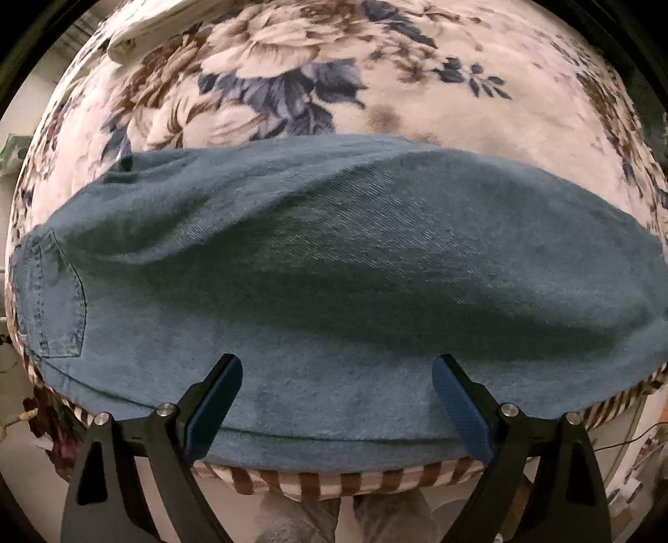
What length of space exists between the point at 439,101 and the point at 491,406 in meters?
0.196

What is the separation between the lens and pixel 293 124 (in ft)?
0.508

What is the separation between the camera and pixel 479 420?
2.44 inches

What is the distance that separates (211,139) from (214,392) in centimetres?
18.1

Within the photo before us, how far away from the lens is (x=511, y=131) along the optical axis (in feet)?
0.458

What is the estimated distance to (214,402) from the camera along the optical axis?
75 mm

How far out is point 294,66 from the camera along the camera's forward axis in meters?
0.158

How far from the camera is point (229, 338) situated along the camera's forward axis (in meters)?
0.115

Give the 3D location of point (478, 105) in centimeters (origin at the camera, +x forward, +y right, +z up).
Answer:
(14.3, 11.4, 14.1)

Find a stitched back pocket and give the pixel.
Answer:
(54,301)

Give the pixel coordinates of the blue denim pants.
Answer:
(334, 272)

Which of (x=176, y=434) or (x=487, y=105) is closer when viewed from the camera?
(x=176, y=434)

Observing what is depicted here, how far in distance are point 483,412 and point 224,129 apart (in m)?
0.230

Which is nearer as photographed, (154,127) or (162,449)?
(162,449)

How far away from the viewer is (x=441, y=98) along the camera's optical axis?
0.146 meters

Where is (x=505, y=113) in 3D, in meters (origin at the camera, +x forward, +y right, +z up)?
(0.141, 0.140, 0.140)

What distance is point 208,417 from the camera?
69 millimetres

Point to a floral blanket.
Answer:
[292,54]
